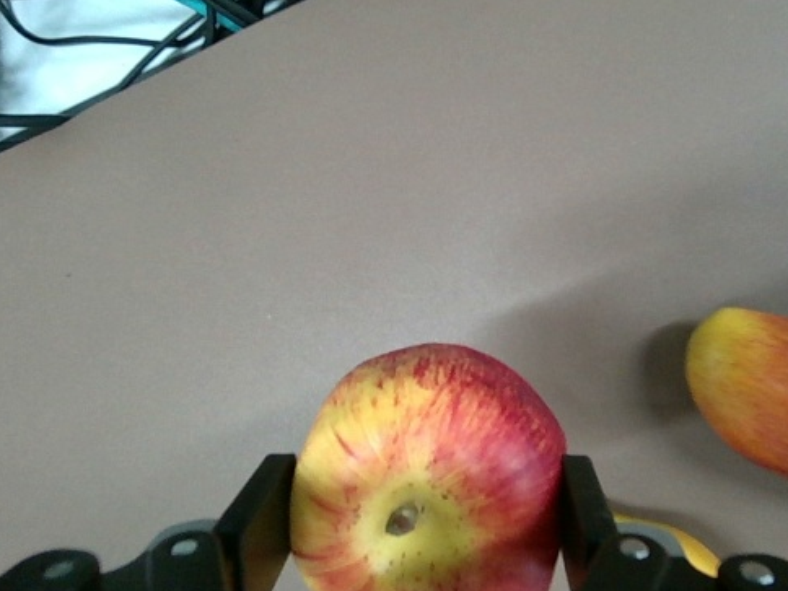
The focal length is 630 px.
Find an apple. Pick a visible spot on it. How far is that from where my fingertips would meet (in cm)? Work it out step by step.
Where the fingertips would meet: pixel (426, 504), depth ≈ 16.4 cm
Apple: pixel (430, 494), depth ≈ 13.6 cm
Forward = object depth - fingertip depth = 13.6 - 16.4 = -2.8 cm
Right of the fingertips ≈ 0.3 cm
Down from the fingertips ≈ -1.3 cm
Total distance = √(forward² + right² + down²) = √((-2.8)² + 0.3² + (-1.3)²) = 3.1 cm
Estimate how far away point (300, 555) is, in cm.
14.1
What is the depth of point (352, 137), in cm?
32.2
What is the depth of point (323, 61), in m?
0.33
